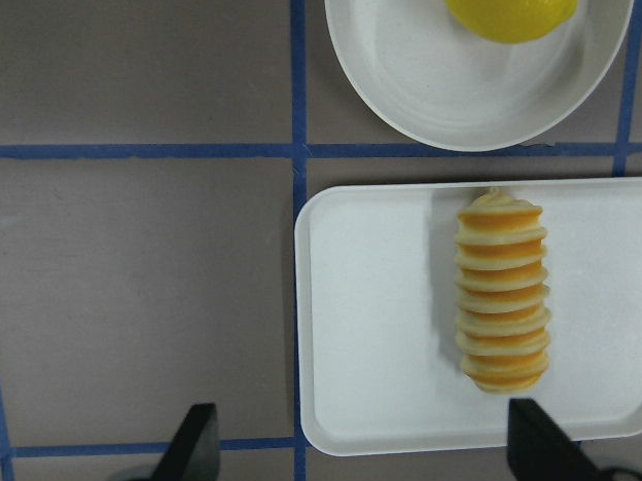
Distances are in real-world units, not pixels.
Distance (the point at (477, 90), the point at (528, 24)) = 6cm.
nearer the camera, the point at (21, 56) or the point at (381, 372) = The point at (21, 56).
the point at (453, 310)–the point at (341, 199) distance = 13cm.
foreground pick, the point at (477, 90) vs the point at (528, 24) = The point at (528, 24).
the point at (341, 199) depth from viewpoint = 35cm.
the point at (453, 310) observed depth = 38cm.
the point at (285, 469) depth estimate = 40cm.
